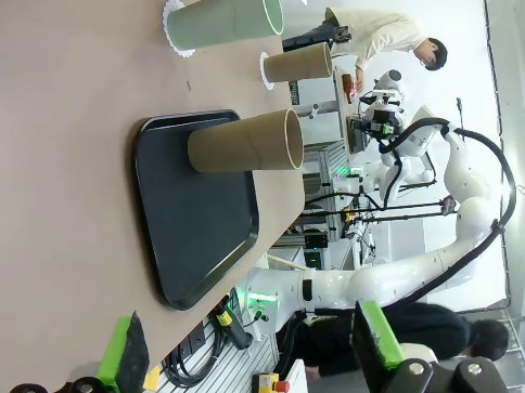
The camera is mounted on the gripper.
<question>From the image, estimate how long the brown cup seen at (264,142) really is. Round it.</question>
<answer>17 cm</answer>
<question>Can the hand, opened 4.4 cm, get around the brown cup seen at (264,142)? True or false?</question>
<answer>false</answer>
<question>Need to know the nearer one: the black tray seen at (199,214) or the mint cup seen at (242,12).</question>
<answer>the mint cup</answer>
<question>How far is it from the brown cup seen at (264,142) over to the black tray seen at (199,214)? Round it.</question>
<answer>16 cm</answer>
